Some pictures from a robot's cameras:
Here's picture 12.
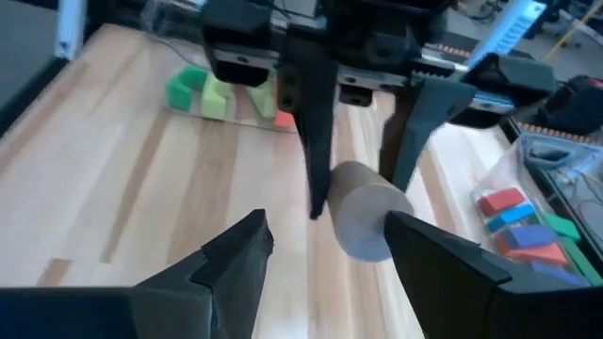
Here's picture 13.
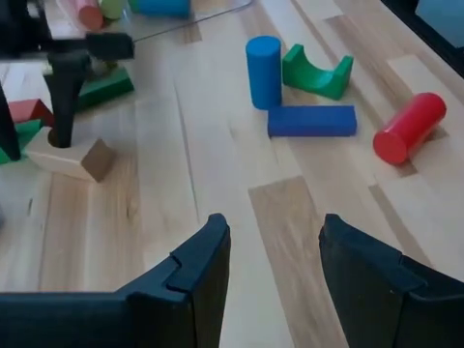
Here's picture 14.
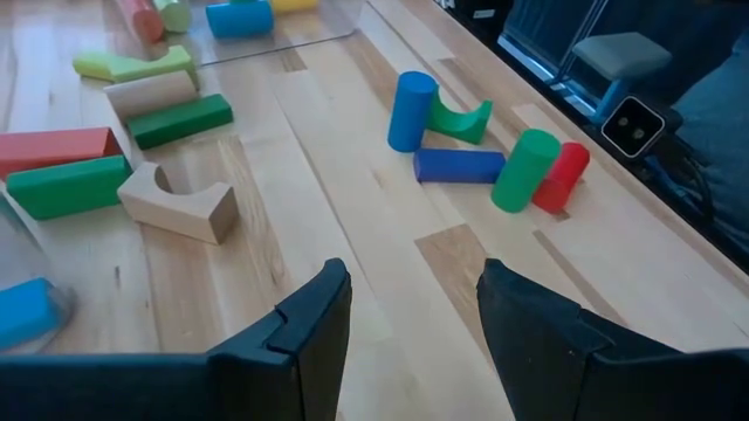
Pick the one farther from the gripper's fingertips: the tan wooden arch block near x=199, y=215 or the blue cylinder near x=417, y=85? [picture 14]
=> The blue cylinder.
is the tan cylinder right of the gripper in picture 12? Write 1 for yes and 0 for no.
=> 1
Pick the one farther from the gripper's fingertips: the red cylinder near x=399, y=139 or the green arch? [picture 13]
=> The green arch.
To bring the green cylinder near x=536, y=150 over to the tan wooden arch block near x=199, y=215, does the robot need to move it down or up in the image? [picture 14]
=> Down.
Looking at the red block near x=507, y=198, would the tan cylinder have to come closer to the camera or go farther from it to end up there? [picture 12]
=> Farther.
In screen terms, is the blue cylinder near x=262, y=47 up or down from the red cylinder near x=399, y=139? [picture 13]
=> Up.
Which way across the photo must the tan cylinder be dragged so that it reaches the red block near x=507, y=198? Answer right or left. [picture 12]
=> Right.
